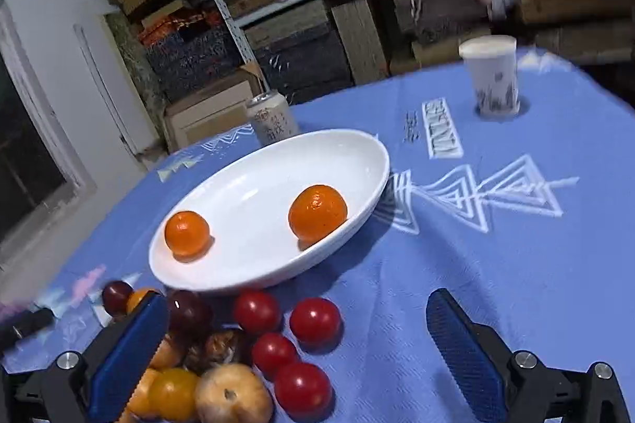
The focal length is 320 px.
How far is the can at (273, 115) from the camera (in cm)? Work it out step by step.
Actual size ~ 6.1 cm
Edges: (252, 126), (289, 109)
Apparent size = sqrt((289 - 252)**2 + (126 - 109)**2) = 41 px
Depth = focal length * actual size / apparent size = 320 * 6.1 / 41 = 47.6 cm
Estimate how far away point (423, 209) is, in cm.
23.1
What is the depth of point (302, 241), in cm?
26.8
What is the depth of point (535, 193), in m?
0.201
